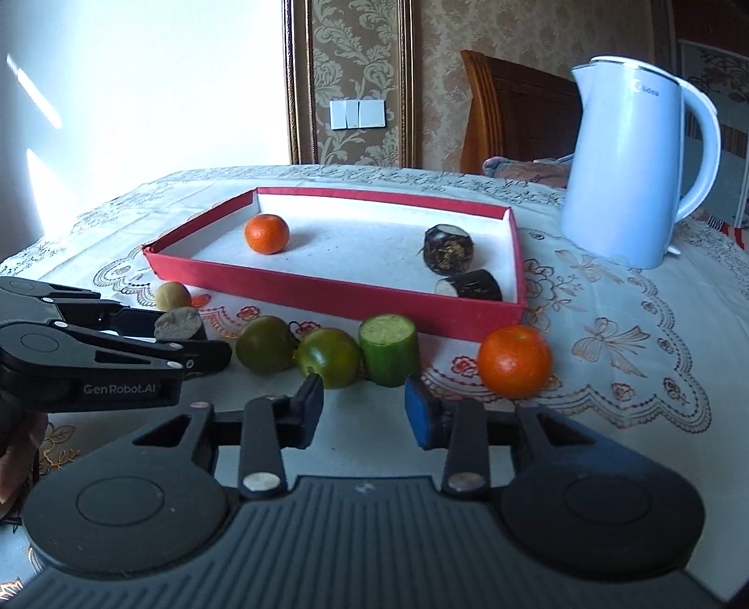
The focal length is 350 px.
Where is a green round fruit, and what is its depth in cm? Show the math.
Position in the image: (328, 354)
Endpoints: (302, 339), (357, 373)
Apparent size = sqrt((357 - 302)^2 + (373 - 339)^2) = 65 px
Actual size: about 3.5 cm
Distance = focal length * actual size / apparent size = 350 * 3.5 / 65 = 18.8 cm
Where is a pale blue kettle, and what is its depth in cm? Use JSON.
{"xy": [625, 204], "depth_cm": 29.1}
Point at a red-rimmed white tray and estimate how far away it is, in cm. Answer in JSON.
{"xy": [352, 261], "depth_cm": 31.5}
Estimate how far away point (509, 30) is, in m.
1.031
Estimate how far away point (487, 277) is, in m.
0.220
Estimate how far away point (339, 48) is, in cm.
84.0
